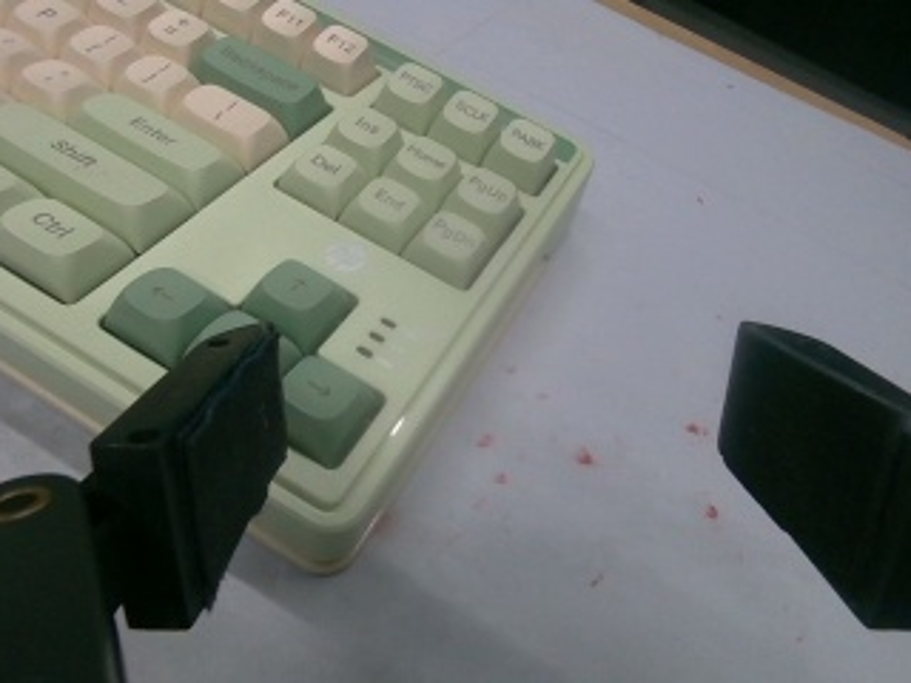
How must the keyboard at (155, 175) translate in the camera frame (left/right, up/down, forward/back) to arrive where the Ctrl key at (49, 243) is? Answer: 1.1 centimetres left / 2.0 centimetres down / 2.3 centimetres back
Does the Ctrl key come in narrower than 1 centimetre? Answer: nope
